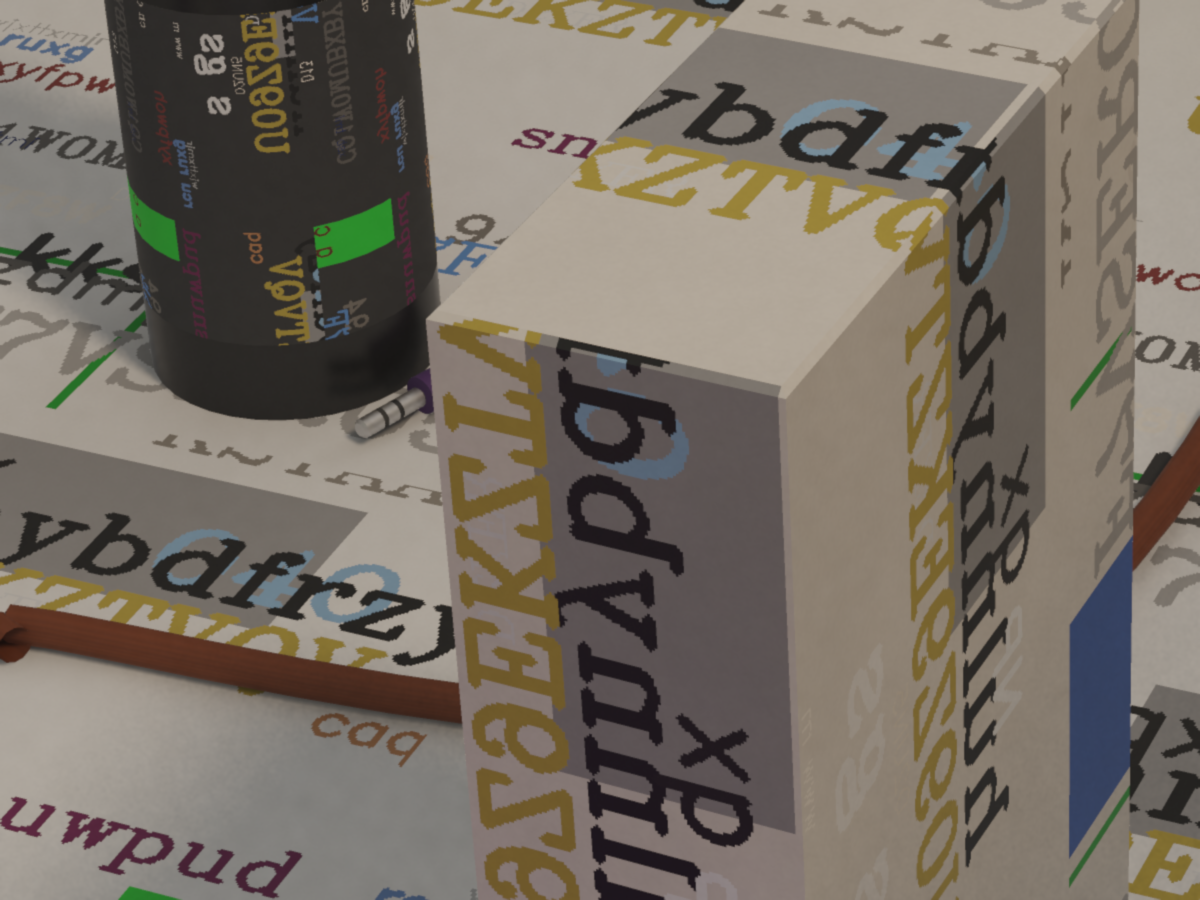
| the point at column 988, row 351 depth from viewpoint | 46.2 cm |
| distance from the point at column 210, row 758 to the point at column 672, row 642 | 23.9 cm |
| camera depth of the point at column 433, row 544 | 71.0 cm |
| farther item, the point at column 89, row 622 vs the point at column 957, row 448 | The point at column 89, row 622 |
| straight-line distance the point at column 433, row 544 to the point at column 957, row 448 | 25.9 cm |
